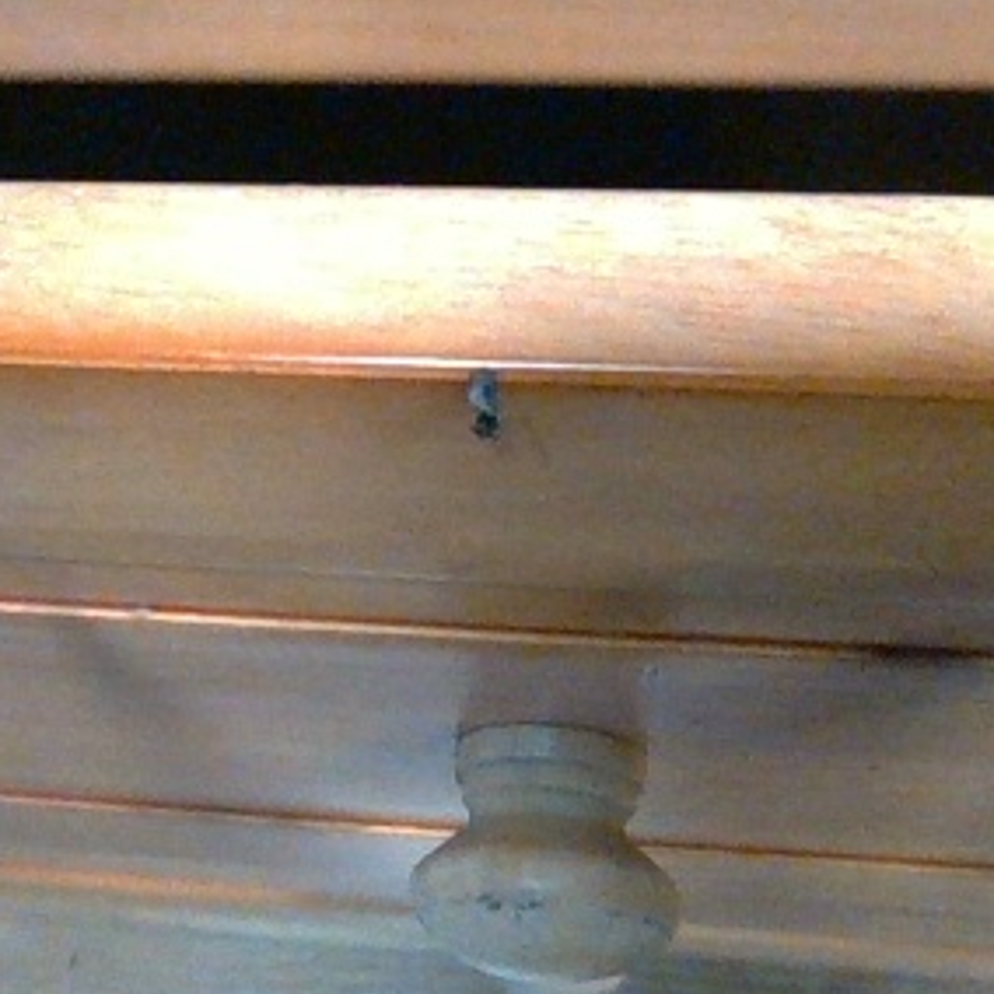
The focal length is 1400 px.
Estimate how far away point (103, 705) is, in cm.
12.8
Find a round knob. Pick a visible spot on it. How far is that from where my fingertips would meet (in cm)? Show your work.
Where the fingertips would meet: at (519, 637), depth ≈ 10.0 cm
Round knob: at (537, 894), depth ≈ 11.5 cm
Ahead = object depth - fingertip depth = 11.5 - 10.0 = 1.5 cm
Right of the fingertips ≈ 0.3 cm
Down from the fingertips ≈ 2.5 cm
Straight-line distance = √(ahead² + right² + down²) = √(1.5² + 0.3² + 2.5²) = 2.9 cm
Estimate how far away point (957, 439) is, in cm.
7.8
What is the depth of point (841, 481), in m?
0.08
